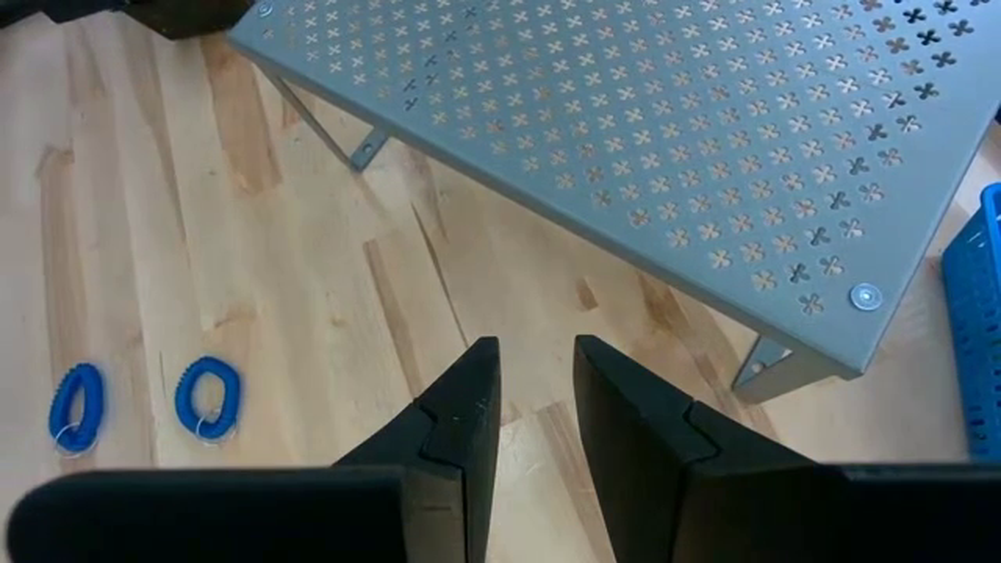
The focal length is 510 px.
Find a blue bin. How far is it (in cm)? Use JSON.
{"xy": [972, 258], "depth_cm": 27.4}
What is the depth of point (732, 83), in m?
0.206
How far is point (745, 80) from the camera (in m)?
0.206
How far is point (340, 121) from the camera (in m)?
0.404
